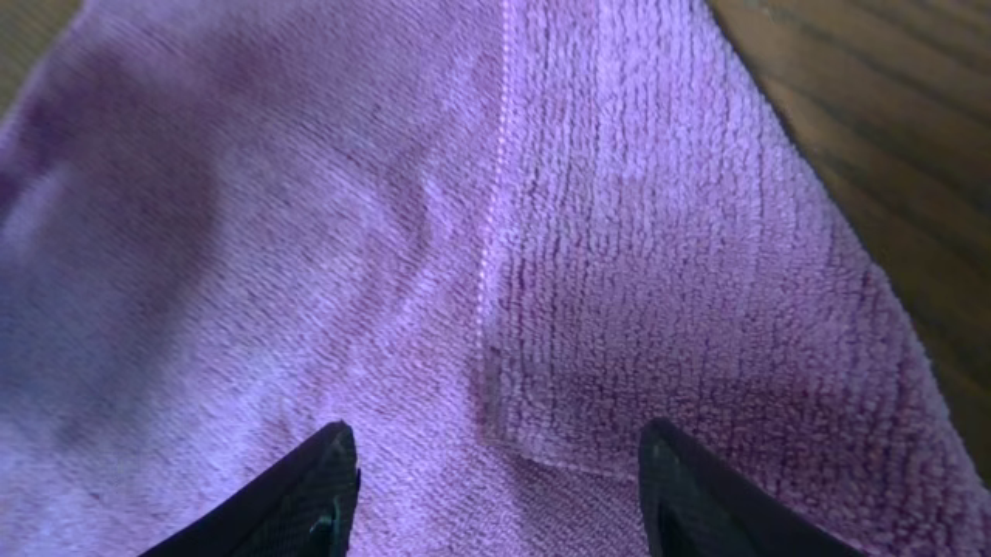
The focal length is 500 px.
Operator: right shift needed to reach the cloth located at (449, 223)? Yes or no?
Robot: no
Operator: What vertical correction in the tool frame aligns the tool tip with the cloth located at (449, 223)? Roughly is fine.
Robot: up by 1 inch
